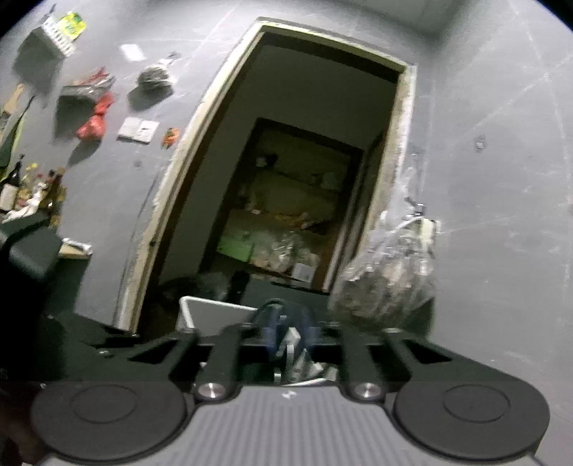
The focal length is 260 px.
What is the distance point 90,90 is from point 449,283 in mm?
1437

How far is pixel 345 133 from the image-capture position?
207.2 cm

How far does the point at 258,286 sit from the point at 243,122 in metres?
1.547

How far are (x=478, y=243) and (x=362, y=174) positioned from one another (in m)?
1.669

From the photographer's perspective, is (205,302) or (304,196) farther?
(304,196)

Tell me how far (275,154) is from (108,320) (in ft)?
5.986

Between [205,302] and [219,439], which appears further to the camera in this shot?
[205,302]

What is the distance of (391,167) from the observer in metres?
0.878

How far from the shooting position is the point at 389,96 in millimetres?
1659

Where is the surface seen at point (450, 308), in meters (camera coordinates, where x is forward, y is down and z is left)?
(0.498, 0.132, -0.351)

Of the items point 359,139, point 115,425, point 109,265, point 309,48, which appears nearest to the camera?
point 115,425

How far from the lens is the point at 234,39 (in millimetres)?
875

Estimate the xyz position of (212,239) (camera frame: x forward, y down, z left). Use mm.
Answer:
(1988, -68, 601)

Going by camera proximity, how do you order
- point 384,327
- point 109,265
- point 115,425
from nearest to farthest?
point 115,425 → point 384,327 → point 109,265

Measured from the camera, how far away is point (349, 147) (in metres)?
2.083

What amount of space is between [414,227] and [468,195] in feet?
0.597

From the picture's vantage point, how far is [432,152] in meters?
0.801

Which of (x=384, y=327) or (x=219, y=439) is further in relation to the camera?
(x=384, y=327)

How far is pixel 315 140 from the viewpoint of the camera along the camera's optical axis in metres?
2.126

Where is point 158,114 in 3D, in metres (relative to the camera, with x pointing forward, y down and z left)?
(0.834, -0.517, 0.509)

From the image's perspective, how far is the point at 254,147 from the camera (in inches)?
82.22

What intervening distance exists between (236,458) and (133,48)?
1510 mm

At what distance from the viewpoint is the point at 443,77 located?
787mm
